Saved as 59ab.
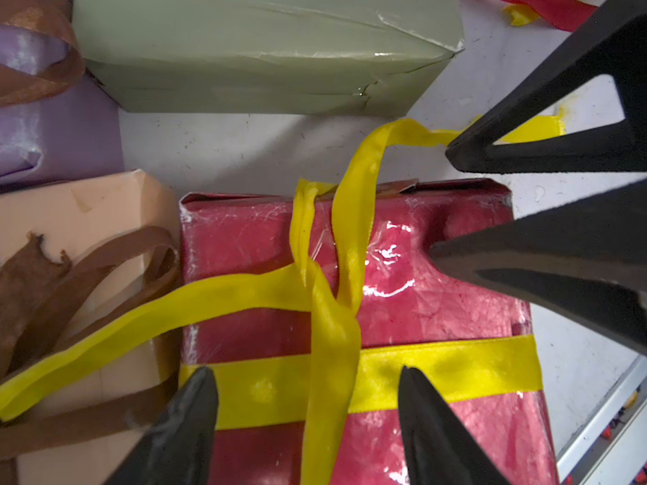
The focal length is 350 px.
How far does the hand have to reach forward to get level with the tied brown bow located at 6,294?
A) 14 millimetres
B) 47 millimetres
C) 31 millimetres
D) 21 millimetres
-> C)
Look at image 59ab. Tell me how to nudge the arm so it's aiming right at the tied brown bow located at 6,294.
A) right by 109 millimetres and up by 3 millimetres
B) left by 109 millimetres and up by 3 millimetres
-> B)
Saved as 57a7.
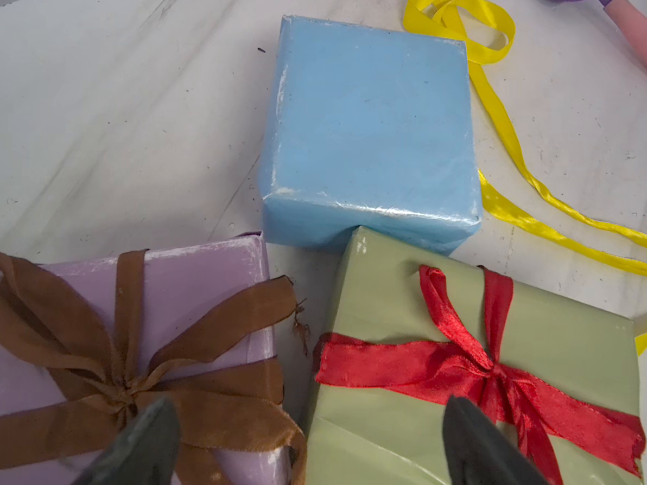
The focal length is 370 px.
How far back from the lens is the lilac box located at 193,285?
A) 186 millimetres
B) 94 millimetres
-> A)
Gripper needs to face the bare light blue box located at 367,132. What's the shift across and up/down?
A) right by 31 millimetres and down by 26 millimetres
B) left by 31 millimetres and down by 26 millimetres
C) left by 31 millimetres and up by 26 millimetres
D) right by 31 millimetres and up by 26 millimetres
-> D)
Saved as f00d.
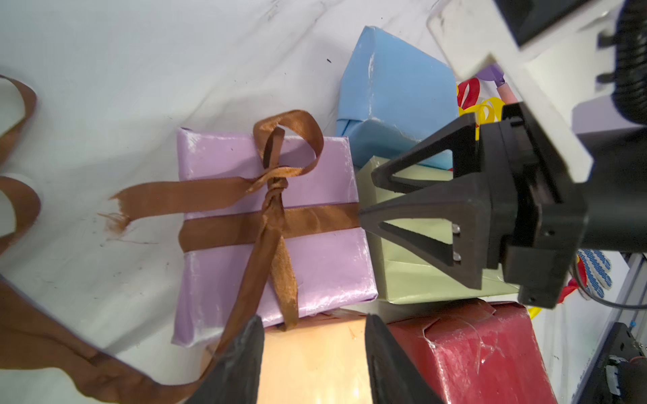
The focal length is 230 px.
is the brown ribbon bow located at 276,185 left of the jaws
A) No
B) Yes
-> B)
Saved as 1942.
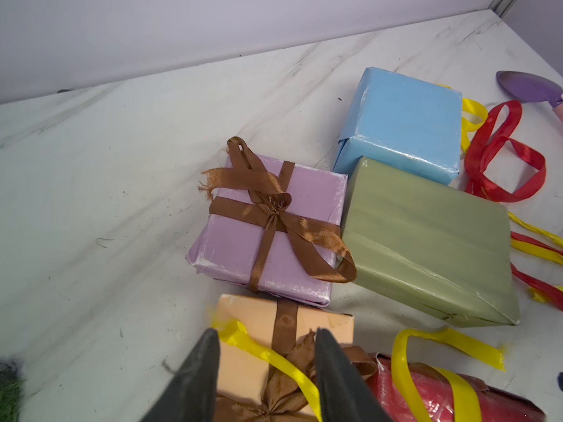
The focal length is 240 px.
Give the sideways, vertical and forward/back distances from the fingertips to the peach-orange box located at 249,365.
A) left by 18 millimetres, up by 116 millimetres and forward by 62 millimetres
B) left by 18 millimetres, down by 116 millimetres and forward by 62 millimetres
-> B)
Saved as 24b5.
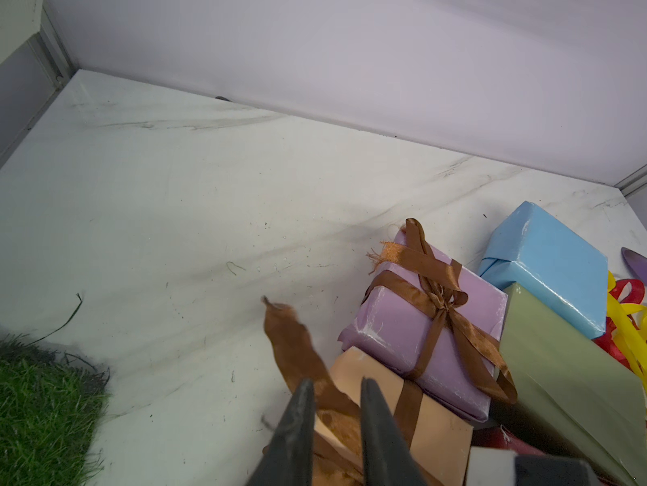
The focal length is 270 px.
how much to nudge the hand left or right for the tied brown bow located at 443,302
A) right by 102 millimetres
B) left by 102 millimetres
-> A)
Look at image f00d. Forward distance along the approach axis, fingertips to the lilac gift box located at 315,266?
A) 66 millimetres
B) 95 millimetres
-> A)
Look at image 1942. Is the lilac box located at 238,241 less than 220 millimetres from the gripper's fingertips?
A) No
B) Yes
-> B)
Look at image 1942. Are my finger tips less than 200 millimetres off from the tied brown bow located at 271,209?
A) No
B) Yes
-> B)
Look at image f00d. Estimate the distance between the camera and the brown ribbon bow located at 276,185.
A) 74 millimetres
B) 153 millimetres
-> B)
